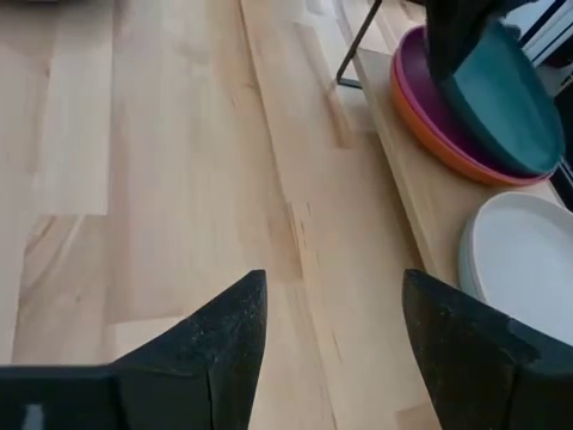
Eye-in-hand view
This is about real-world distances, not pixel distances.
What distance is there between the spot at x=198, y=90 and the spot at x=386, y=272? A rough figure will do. ~24 cm
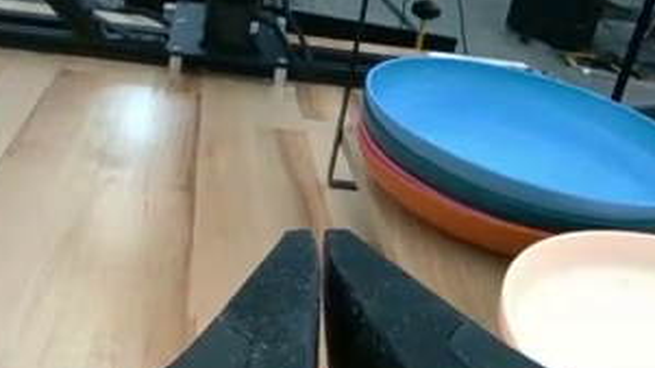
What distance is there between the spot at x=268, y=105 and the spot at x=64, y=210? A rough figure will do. ~27 cm
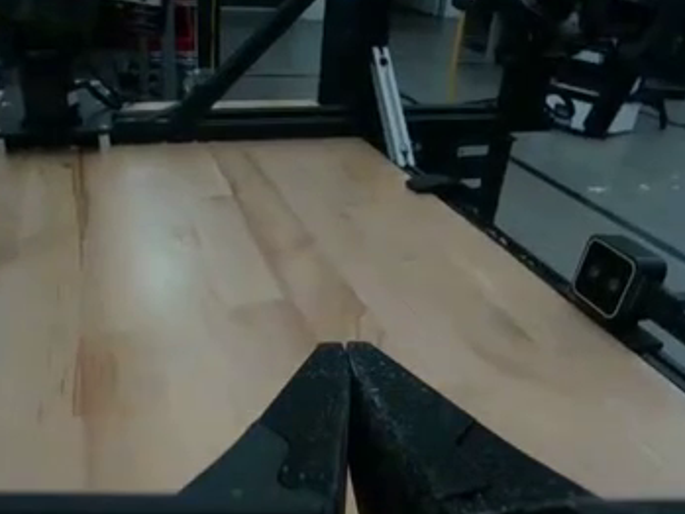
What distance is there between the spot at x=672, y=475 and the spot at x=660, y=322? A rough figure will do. ~12 cm
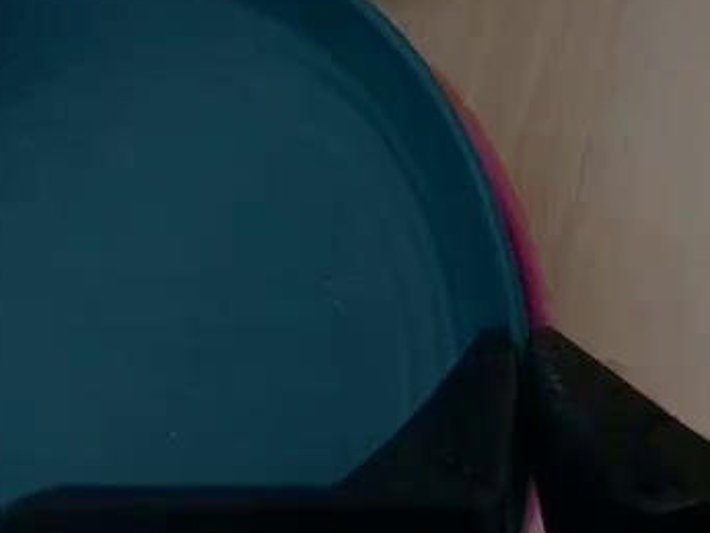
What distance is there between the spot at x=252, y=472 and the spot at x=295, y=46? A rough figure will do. ~9 cm
